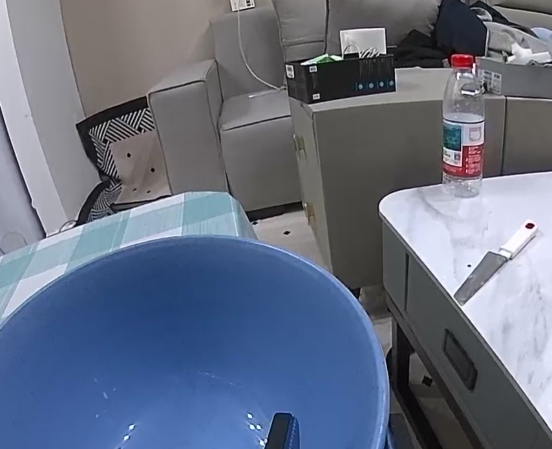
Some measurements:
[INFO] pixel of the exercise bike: exercise bike not found
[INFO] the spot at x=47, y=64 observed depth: 61.4 inches
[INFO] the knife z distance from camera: 17.8 inches
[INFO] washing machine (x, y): not in frame
